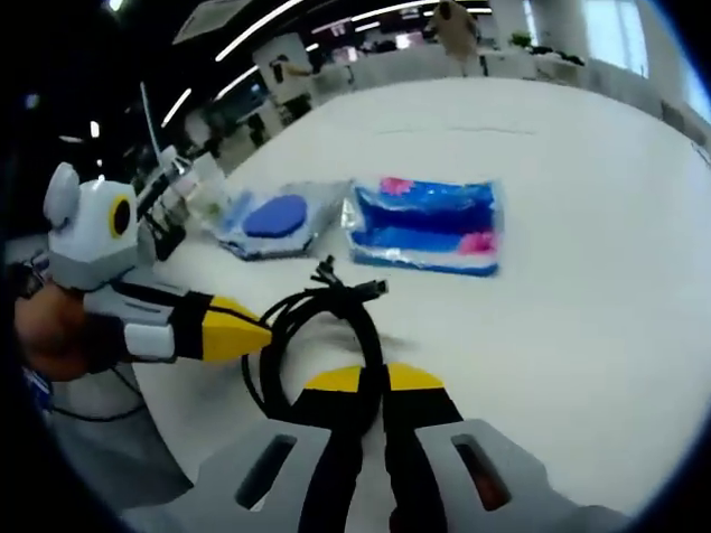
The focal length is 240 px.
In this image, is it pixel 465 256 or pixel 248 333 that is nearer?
pixel 248 333

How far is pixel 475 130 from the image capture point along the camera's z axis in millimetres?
294

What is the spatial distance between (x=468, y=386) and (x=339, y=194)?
0.222 metres

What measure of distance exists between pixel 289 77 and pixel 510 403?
357.8cm

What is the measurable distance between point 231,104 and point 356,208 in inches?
189.86

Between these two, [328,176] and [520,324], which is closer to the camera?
[520,324]

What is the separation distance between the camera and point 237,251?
27.8 cm

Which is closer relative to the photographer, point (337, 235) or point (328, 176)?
point (337, 235)

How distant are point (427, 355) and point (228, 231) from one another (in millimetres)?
311

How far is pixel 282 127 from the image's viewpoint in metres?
3.404

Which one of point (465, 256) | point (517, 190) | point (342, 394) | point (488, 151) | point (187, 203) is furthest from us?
point (187, 203)

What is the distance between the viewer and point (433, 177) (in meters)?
0.245

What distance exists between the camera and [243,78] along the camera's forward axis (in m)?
2.950

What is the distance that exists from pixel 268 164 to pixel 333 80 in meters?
2.637

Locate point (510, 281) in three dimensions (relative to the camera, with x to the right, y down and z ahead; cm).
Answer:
(10.9, 1.1, 14.3)

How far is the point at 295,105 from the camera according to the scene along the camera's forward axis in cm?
262.3

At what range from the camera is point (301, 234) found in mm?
246

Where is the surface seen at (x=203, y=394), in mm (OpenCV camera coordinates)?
(-146, 123, 167)

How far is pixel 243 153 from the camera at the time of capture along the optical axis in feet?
12.223

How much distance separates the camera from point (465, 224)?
17.3 centimetres

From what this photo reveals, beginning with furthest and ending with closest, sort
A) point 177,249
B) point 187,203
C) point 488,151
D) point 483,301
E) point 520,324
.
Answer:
point 177,249 > point 187,203 > point 488,151 > point 483,301 > point 520,324

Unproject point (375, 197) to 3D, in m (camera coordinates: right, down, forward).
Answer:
(0.018, -0.061, 0.204)

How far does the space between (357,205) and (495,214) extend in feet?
0.394
